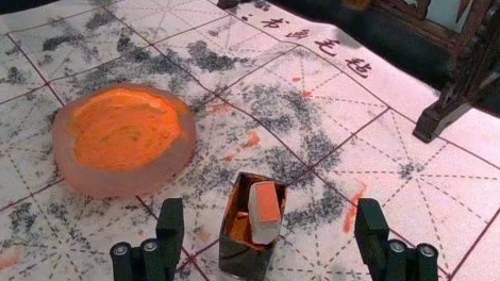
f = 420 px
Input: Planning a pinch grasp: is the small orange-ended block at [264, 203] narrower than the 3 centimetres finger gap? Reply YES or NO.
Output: YES
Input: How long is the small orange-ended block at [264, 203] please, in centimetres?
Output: 2.8 centimetres
